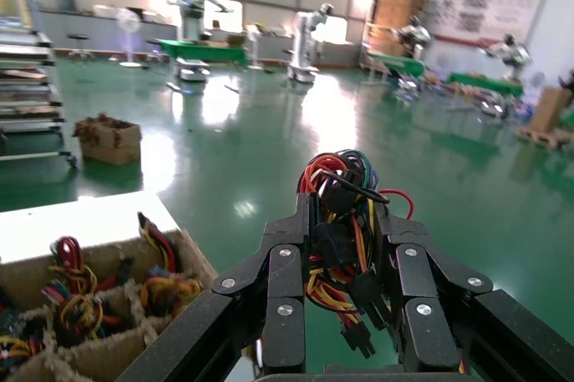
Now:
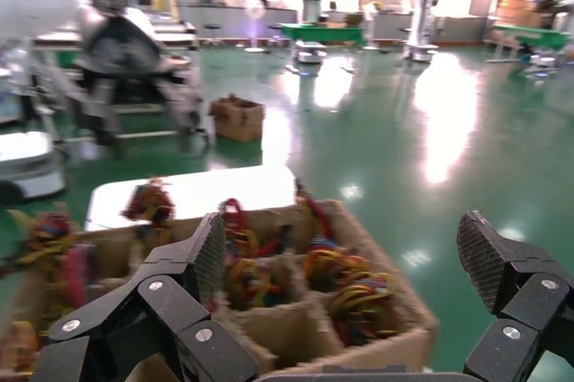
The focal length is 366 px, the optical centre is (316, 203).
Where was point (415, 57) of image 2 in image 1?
[298, 78]
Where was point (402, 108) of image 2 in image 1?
[289, 127]
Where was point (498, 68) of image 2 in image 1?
[372, 90]
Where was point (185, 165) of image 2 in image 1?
[46, 193]
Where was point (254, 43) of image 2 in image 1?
[130, 58]
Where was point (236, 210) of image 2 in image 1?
[69, 249]
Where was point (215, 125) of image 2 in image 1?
[81, 147]
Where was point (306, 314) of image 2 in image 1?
[141, 341]
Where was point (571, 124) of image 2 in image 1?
[434, 140]
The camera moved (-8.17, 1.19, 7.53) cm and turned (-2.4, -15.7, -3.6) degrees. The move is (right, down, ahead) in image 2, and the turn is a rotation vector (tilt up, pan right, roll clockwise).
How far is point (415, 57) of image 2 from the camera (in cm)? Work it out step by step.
Match in image 1: (298, 78)
Lens distortion: small
Without the rotation = (298, 78) rotated by (2.4, 15.7, 3.6) degrees = (409, 59)
Shift in x = 409 - 415 = -6 px, too small to triangulate
Depth by eye ≈ 674.1 cm
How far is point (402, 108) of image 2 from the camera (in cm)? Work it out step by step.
Match in image 1: (289, 127)
Lens distortion: small
Without the rotation = (289, 127) rotated by (2.4, 15.7, 3.6) degrees = (396, 111)
Shift in x = 396 - 402 = -6 px, too small to triangulate
Depth by eye ≈ 413.8 cm
